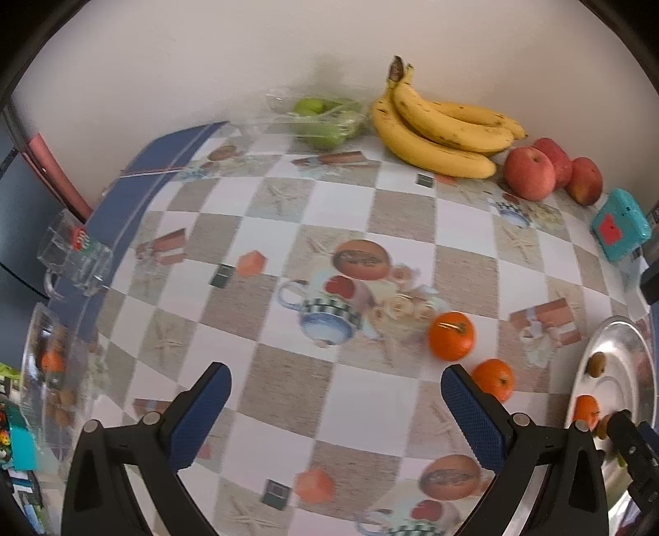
Find the distance between point (419, 133) and the camera. Give it in millimeters.
250 millimetres
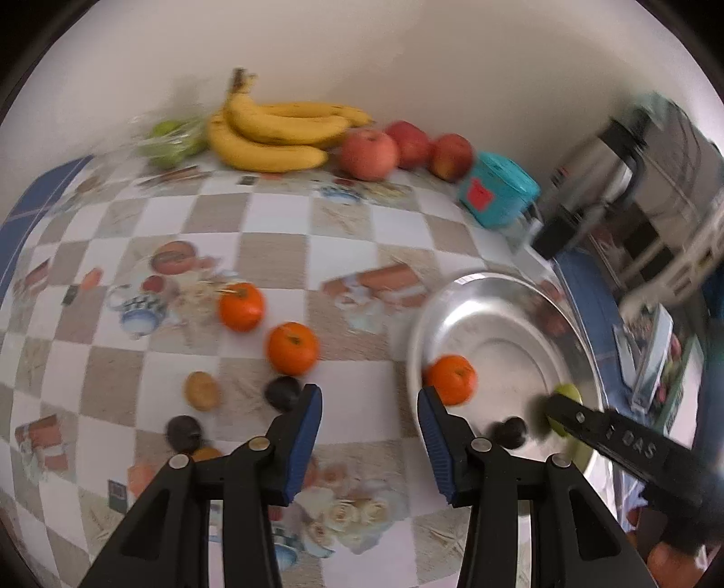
Find the distance between point (432, 447) and the camera. Give it in millimeters.
90 millimetres
